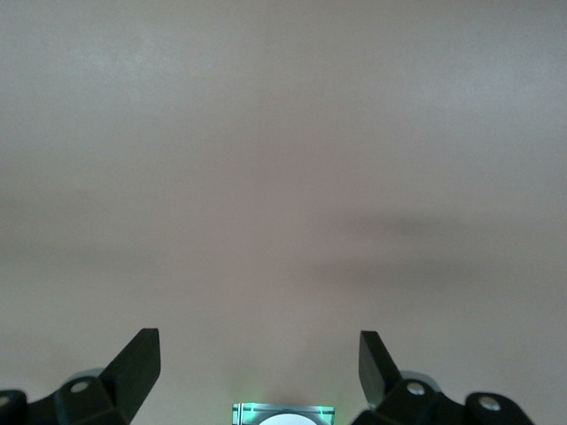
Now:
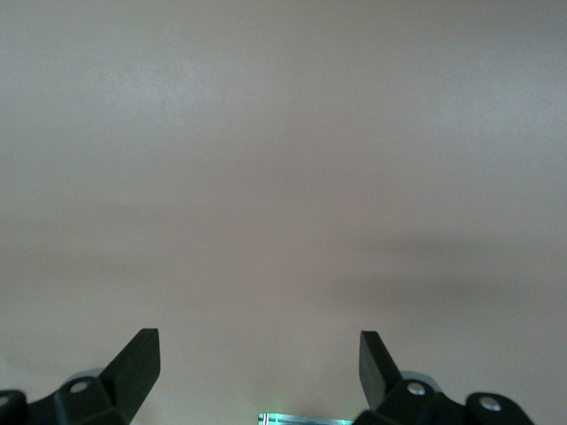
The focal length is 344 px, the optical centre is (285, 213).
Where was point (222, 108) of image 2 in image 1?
[186, 81]
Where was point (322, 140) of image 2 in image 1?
[295, 117]
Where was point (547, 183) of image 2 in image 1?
[527, 163]
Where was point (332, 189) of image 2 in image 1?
[307, 170]
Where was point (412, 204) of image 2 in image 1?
[390, 185]
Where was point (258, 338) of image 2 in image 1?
[231, 328]
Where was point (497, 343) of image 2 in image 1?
[473, 325]
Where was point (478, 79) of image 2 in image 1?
[460, 52]
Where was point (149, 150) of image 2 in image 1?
[105, 128]
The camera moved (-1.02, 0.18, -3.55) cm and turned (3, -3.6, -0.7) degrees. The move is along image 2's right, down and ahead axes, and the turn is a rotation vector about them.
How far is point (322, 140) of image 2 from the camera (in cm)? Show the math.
Same point in image 1: (295, 117)
Lens distortion: small
Without the rotation = (295, 117) rotated by (-3, 3.6, 0.7) degrees = (317, 136)
Disparity in x = 317 - 322 = -5 px, too small to triangulate
Estimated depth: about 55.6 cm
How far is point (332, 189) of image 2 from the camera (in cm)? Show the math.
Same point in image 1: (307, 170)
Lens distortion: small
Without the rotation = (307, 170) rotated by (-3, 3.6, 0.7) degrees = (329, 188)
Disparity in x = 329 - 332 = -3 px, too small to triangulate
Estimated depth: about 57.1 cm
